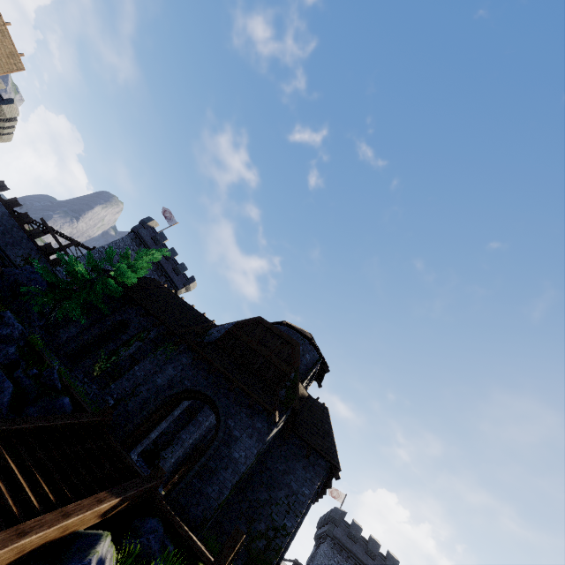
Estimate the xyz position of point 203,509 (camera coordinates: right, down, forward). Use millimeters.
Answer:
(-2921, 8405, 10445)

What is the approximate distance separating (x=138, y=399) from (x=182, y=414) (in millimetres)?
8924

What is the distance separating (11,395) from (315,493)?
13335 millimetres

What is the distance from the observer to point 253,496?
43.7 feet

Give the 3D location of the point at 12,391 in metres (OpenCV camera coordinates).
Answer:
(-7.92, 3.20, 8.30)

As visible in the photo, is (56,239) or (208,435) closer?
(208,435)

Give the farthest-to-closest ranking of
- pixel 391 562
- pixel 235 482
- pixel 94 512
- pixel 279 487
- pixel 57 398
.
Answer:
pixel 391 562 → pixel 279 487 → pixel 235 482 → pixel 57 398 → pixel 94 512

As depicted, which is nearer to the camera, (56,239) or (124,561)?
(124,561)

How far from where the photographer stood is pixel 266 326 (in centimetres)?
1667

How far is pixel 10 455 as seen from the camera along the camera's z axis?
6.82m

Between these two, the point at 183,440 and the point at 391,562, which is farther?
the point at 391,562

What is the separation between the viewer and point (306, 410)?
17000 millimetres

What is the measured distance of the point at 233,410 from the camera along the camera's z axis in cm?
1311

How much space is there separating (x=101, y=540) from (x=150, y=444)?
15.0 metres

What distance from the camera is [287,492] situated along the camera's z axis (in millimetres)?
13547

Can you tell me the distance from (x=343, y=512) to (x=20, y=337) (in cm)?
4412

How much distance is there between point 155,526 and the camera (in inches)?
321

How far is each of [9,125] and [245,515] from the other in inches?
1878

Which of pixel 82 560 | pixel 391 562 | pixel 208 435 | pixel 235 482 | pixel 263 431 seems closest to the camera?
pixel 82 560

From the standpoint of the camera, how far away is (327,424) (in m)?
16.7

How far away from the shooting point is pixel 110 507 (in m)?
7.21

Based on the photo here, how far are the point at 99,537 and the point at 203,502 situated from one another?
514cm

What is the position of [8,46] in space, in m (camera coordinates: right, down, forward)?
(-17.24, -14.85, 17.77)
